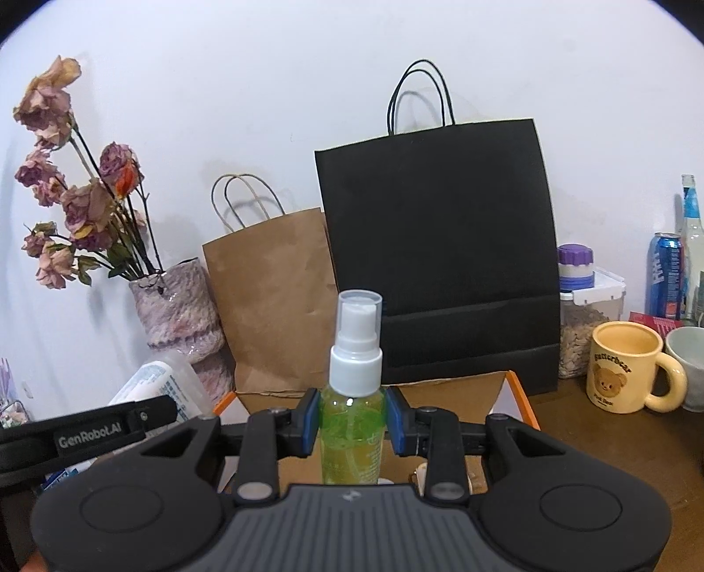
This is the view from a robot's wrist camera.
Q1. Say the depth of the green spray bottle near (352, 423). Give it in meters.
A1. 0.123 m

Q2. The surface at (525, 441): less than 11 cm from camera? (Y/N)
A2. Y

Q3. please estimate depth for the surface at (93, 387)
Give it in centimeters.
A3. 71.0 cm

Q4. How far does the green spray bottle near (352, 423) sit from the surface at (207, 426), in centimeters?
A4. 5.8 cm

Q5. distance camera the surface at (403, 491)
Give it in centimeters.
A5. 5.6 cm

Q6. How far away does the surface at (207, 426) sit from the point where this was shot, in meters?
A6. 0.083 m

